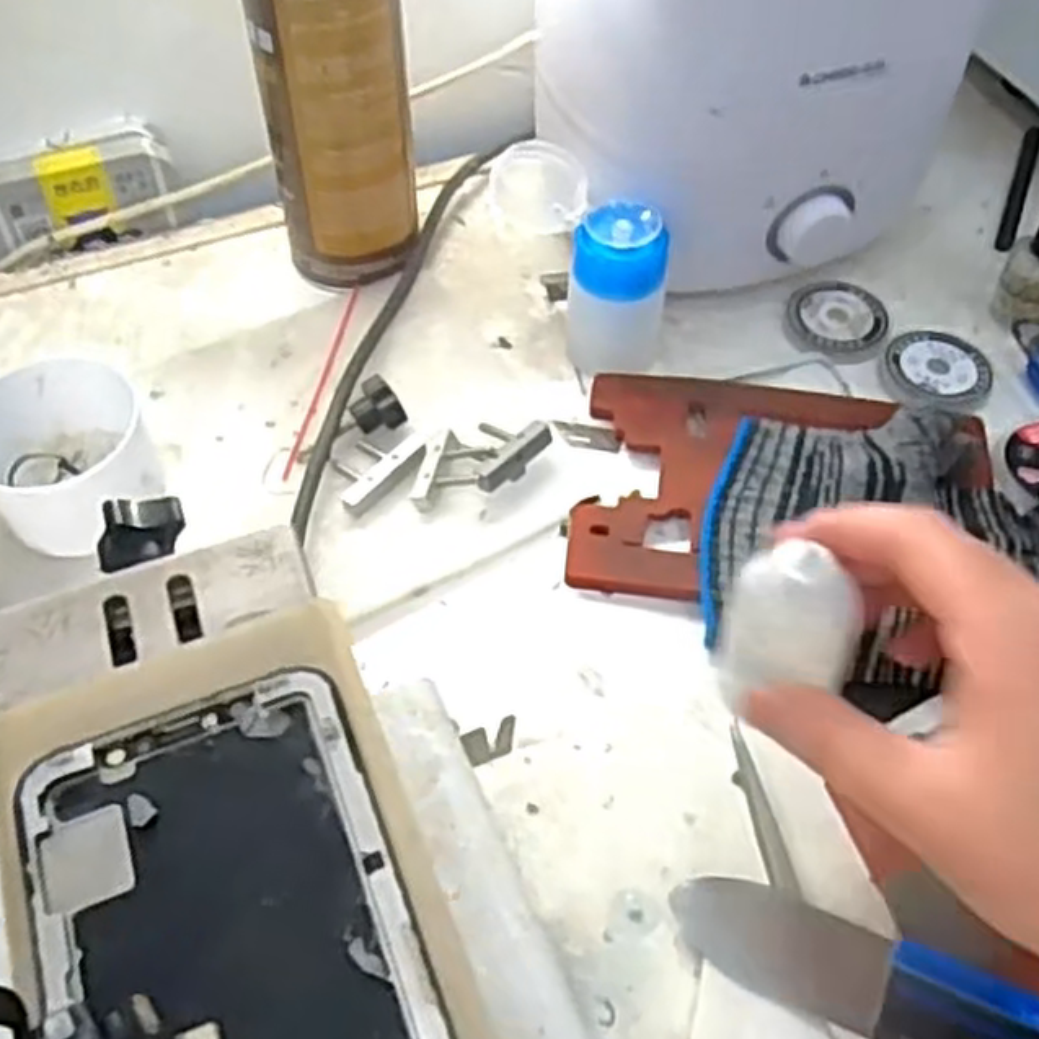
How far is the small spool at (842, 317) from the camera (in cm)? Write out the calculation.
Opposite edges: (782, 321), (889, 321)
Actual size ≈ 5.1 cm
Size in the image = 889 - 782 = 107 px
Focal length ≈ 1120 px
Depth = focal length * actual size / size in the image = 1120 * 5.1 / 107 = 53.4 cm
